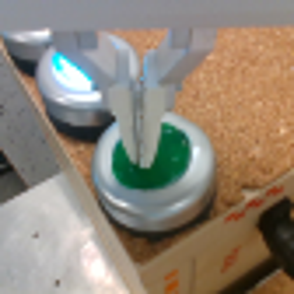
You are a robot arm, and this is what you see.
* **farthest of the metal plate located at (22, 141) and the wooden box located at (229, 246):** the metal plate
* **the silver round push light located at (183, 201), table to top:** 4cm
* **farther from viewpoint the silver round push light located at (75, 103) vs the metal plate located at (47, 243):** the metal plate
